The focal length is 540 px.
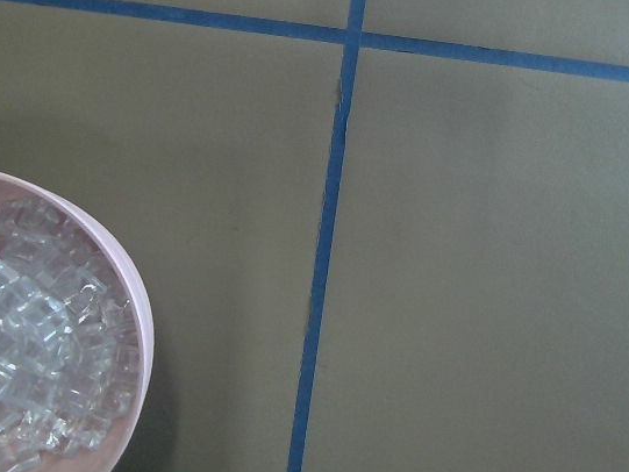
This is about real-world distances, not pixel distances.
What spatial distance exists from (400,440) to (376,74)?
0.25 m

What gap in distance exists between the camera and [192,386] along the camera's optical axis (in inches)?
15.01

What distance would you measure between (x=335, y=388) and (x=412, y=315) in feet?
0.24

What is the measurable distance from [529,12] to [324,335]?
261 mm

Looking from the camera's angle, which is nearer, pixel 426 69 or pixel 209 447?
pixel 426 69

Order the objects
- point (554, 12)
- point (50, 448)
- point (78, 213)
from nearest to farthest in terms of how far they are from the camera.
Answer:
point (78, 213) → point (50, 448) → point (554, 12)

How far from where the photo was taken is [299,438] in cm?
38.3

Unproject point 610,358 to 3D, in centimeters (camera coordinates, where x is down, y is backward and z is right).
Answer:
(8.5, -37.3, 20.6)

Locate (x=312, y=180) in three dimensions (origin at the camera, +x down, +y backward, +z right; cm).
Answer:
(-3.8, -36.9, -0.2)

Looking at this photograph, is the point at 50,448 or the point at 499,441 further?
the point at 499,441

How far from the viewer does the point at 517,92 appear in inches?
14.20

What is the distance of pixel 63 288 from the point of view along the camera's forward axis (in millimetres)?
321

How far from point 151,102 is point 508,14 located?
250mm

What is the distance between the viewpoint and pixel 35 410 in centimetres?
32.2

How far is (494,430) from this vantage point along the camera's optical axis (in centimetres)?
37.9

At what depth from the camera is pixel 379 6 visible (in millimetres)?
359

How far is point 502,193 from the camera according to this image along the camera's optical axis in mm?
366

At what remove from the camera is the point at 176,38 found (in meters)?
0.36

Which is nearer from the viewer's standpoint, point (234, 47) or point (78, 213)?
point (78, 213)

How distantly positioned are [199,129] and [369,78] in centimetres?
12.1

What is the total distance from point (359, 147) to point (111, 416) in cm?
23.2

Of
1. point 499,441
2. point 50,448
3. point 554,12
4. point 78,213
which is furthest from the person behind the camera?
point 499,441

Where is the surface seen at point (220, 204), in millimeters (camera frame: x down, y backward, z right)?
(-22, -371, -65)
